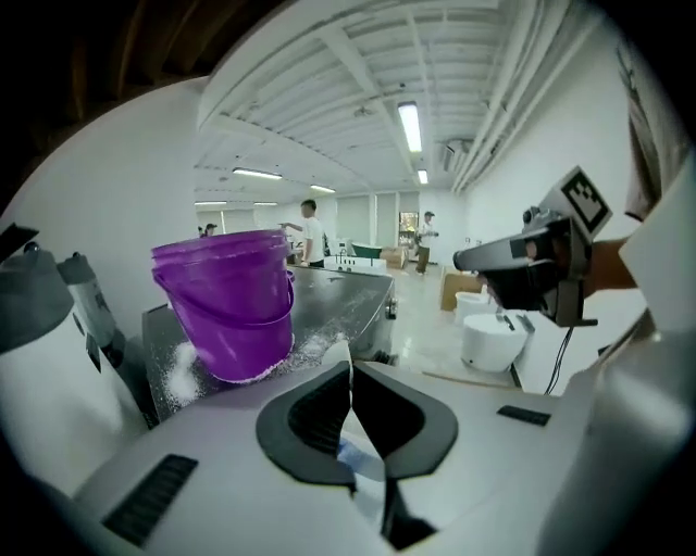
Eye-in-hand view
Distance of the spot at pixel (385,205) from the lens? [m] Roughly is fine. Just the number. Answer: 4.8
Distance of the spot at pixel (360,211) from the lens? [m] Roughly is fine. Just the number. Answer: 4.9
Distance of the spot at pixel (398,155) from the lens? [m] Roughly is fine. Just the number. Answer: 2.8
Distance of the spot at pixel (439,207) from the lens? [m] Roughly is fine. Just the number. Answer: 4.3
Distance of the spot at pixel (433,149) from the lens? [m] Roughly is fine. Just the number. Answer: 2.3
